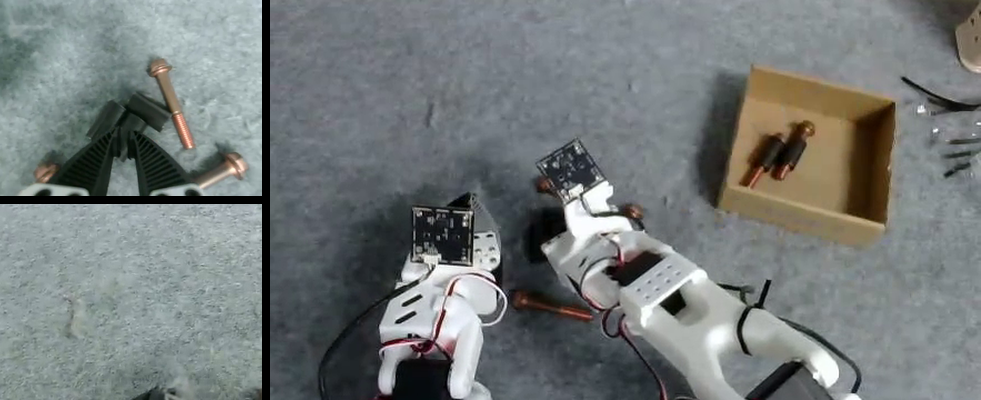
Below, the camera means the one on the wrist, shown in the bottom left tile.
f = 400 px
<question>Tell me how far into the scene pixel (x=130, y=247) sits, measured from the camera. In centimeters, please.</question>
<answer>roughly 35.5cm</answer>
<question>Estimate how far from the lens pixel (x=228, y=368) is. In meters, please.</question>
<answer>roughly 0.238m</answer>
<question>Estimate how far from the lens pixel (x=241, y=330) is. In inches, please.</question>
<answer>roughly 10.2in</answer>
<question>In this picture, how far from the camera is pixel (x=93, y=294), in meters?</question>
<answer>roughly 0.316m</answer>
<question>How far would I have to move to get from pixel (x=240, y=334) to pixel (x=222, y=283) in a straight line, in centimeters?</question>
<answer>roughly 5.5cm</answer>
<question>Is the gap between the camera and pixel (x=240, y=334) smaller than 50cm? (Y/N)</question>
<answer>Y</answer>
